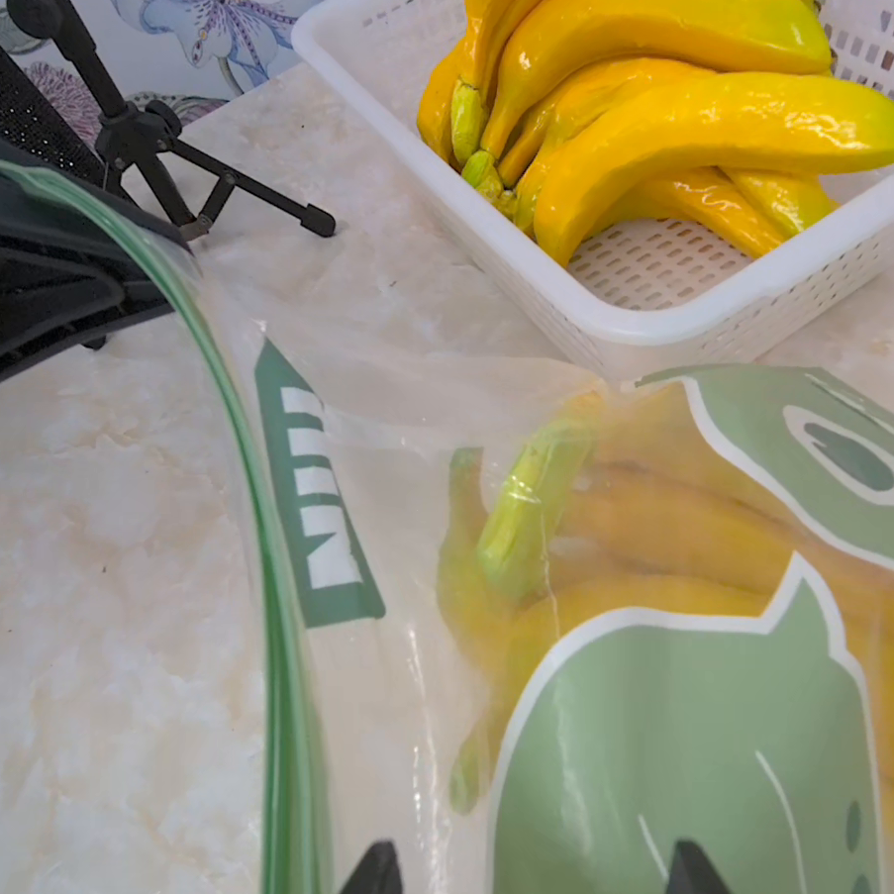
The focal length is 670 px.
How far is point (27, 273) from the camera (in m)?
0.142
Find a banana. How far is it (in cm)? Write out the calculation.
Pixel: (740, 121)
Endpoints: (536, 198), (878, 92)
Size in the image = √((878 - 536)² + (198 - 92)²) = 358 px
Physical size ≈ 15.7 cm
Distance from the camera = focal length · physical size / size in the image = 670 · 15.7 / 358 = 29.4 cm
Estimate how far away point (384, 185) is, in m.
0.482
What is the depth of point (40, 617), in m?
0.331
